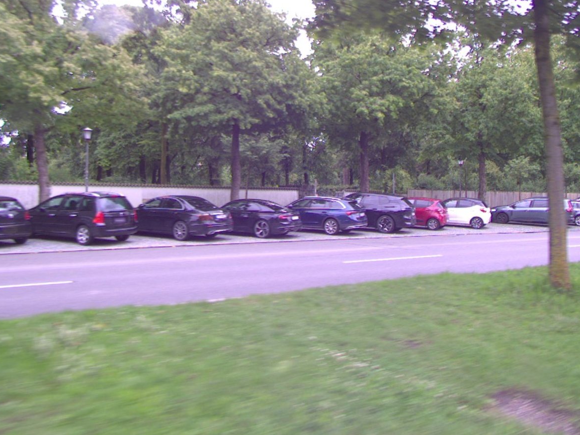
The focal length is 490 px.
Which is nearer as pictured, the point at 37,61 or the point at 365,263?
the point at 365,263

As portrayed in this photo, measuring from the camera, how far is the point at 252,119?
62.5ft

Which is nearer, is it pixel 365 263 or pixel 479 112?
pixel 365 263

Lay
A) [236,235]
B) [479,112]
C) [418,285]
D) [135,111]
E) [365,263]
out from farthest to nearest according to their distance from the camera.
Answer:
[479,112], [135,111], [236,235], [365,263], [418,285]

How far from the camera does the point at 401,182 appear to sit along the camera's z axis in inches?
1716

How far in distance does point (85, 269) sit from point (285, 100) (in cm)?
1222

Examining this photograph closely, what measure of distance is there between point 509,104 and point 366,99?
12.9 m

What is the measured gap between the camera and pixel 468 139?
105ft

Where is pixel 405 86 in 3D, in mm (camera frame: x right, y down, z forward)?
(5174, -5640, 21750)

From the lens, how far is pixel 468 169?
51531 millimetres

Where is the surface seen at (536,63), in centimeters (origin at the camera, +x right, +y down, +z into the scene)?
(317, -191, 623)

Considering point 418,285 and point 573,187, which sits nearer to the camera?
point 418,285

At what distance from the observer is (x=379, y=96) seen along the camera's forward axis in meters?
22.1

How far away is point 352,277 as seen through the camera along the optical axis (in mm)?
8670

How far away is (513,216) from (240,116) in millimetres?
18562

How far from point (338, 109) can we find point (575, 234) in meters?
11.4

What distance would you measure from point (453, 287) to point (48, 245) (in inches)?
470

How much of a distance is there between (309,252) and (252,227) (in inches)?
236

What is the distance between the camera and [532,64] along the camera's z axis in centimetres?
613

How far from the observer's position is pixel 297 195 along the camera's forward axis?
122 feet

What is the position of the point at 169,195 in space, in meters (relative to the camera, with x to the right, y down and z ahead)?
(-7.87, -1.40, 31.88)

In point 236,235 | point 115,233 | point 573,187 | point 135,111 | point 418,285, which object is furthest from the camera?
point 573,187

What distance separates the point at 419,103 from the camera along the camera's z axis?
2475 cm
